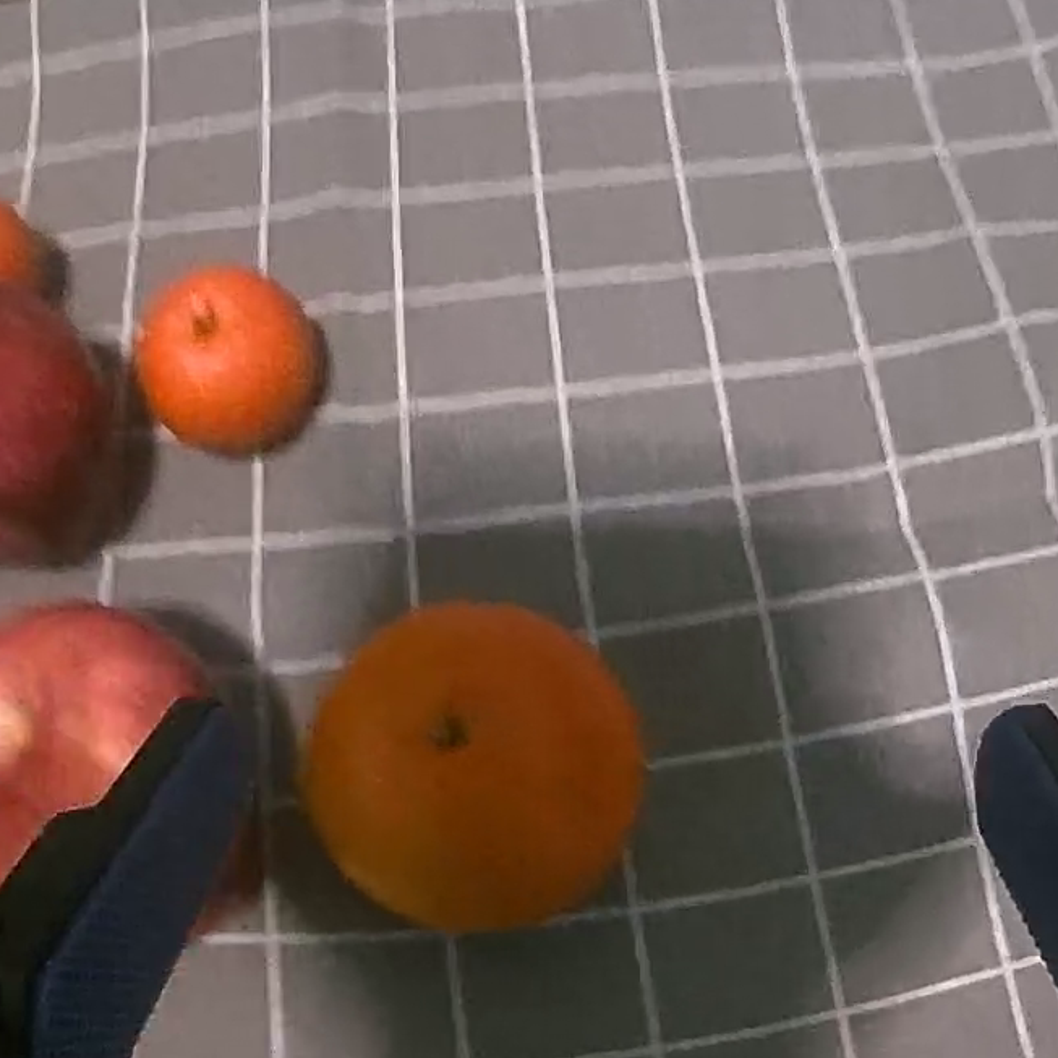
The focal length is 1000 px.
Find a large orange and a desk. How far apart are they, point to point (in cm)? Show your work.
Large orange: pixel (472, 767), depth ≈ 16.6 cm
Desk: pixel (817, 213), depth ≈ 27.5 cm
Gap across the image ≈ 14.7 cm
Depth gap = 27.5 - 16.6 = 10.9 cm
Total distance = sqrt(gap across the image^2 + depth gap^2) = sqrt(14.7^2 + 10.9^2) = 18.3 cm
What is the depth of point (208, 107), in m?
0.273
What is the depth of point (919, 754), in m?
0.214
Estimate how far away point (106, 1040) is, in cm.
7.0
